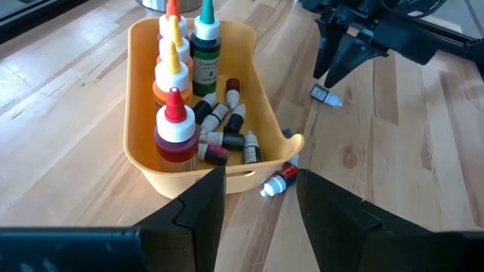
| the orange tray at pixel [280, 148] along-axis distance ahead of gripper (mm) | 118 |
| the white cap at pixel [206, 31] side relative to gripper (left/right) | left |
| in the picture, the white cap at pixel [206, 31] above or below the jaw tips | above |
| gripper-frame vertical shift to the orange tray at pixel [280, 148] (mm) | 33 down |
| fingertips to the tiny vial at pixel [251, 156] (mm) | 149 |
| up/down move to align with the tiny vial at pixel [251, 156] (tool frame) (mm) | 51 down |
